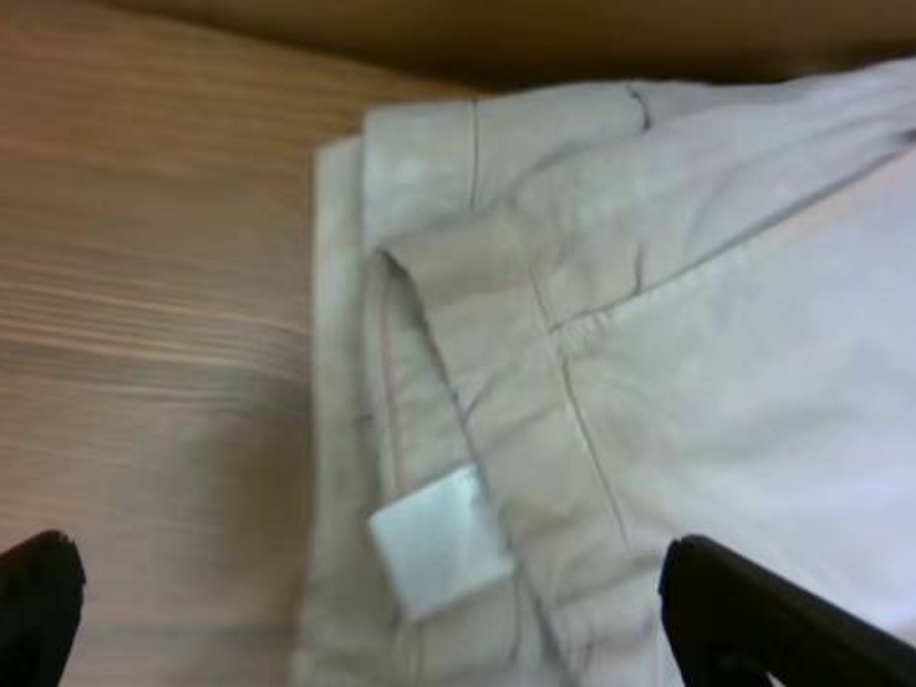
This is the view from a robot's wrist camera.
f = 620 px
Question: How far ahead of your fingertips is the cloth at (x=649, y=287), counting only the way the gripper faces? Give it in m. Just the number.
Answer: 0.124

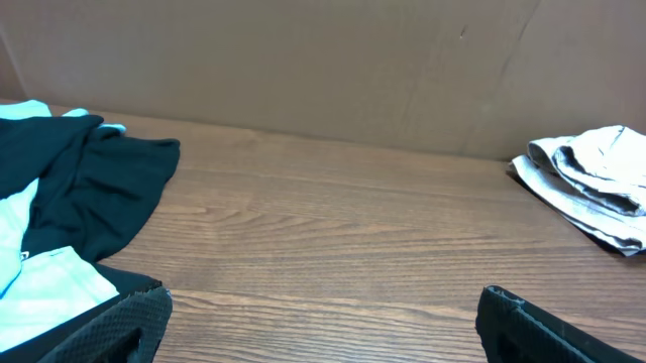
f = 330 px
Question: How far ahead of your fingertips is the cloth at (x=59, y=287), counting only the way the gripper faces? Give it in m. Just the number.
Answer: 0.111

